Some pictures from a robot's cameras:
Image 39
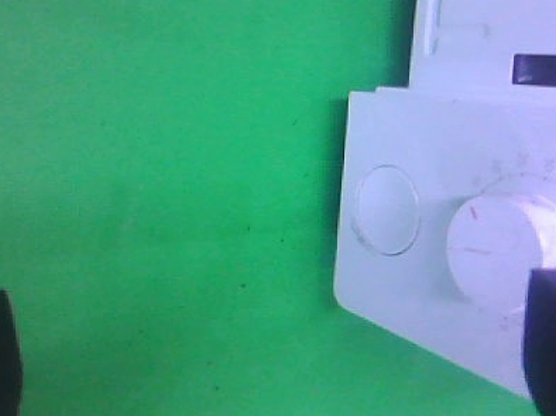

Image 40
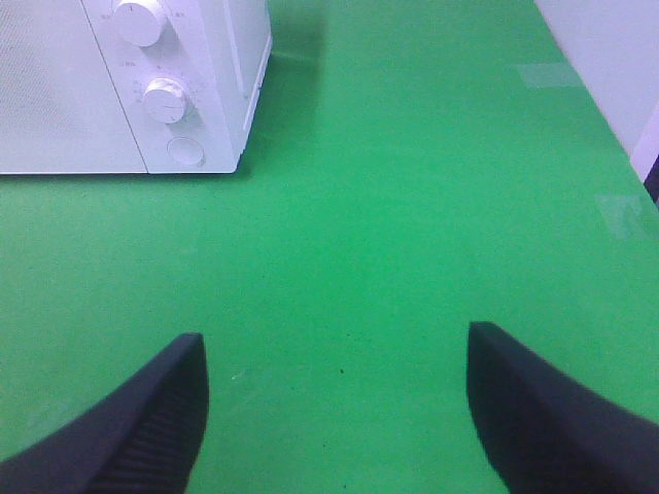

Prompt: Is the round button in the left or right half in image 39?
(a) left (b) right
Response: b

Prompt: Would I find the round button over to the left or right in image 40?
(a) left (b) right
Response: a

